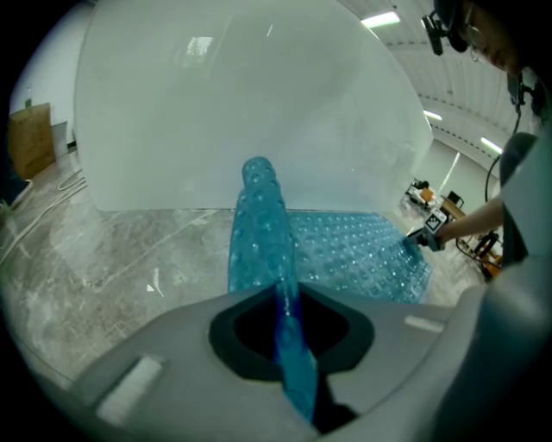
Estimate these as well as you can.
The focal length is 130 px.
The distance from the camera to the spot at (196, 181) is 26.6 centimetres.
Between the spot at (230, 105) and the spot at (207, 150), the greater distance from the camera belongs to the spot at (207, 150).
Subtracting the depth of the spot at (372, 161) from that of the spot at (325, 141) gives -9.6 centimetres.
